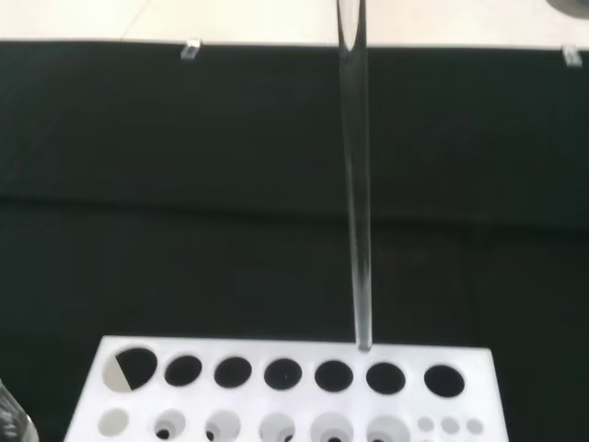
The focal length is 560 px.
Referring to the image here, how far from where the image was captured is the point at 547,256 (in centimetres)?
48.3

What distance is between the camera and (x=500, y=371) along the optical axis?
0.406 metres

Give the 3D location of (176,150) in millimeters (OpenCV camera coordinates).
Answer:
(-133, -78, 621)

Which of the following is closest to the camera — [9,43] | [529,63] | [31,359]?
[31,359]

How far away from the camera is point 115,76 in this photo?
0.747 meters

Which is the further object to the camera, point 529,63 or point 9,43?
point 9,43

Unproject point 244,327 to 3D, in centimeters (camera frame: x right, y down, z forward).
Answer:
(-4.2, 8.4, 44.5)

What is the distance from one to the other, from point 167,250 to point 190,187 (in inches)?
3.47

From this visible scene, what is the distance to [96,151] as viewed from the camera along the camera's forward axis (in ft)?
2.060

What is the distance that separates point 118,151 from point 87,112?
99mm

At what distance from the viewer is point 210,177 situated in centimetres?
58.5

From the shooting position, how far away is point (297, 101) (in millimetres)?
681

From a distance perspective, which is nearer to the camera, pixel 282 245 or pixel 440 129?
pixel 282 245

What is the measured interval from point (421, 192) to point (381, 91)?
0.190 meters

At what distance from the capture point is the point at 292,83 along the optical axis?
71.2 cm

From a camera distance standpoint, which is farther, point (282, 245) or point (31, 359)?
point (282, 245)

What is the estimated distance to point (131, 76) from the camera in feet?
2.445

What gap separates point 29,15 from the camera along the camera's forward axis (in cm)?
92.6

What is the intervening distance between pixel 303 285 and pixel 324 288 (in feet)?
0.059

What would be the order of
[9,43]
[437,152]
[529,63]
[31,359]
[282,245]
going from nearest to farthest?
1. [31,359]
2. [282,245]
3. [437,152]
4. [529,63]
5. [9,43]

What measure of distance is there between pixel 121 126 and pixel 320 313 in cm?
36.0

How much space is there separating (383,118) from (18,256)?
1.325ft

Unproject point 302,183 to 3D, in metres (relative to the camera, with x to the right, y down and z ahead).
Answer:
(0.005, -0.039, 0.570)
